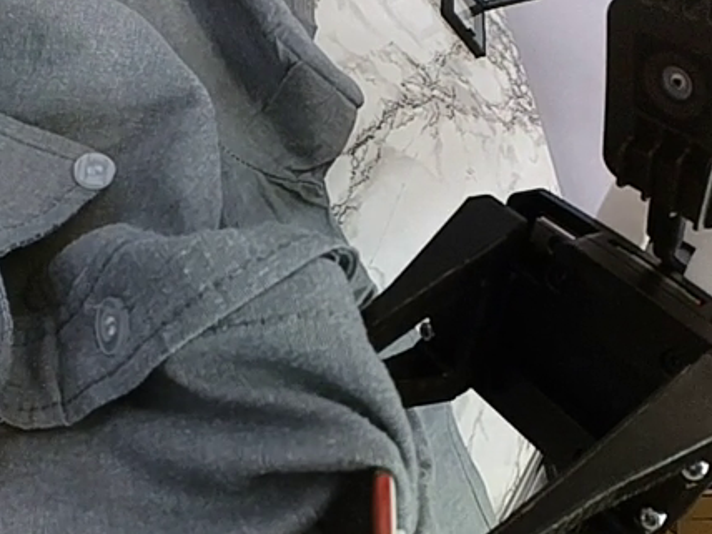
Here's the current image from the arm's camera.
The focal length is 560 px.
Prompt: What is the depth value of point (350, 92)? [centimeters] Answer in JSON.
Response: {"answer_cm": 27.9}

Prompt: From this vantage point, how far off is point (185, 10)? [centimeters] Answer in JSON.
Response: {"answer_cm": 24.5}

Prompt: Camera distance of point (704, 122)? [centimeters] Answer in JSON.
Response: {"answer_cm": 9.8}

Prompt: Which of point (489, 50) and point (155, 454) is at the greater distance from the camera? Answer in JSON.
Response: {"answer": "point (489, 50)"}

Prompt: Tell me: point (583, 318) or point (692, 168), which is nearer the camera? Answer in JSON.
Response: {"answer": "point (692, 168)"}

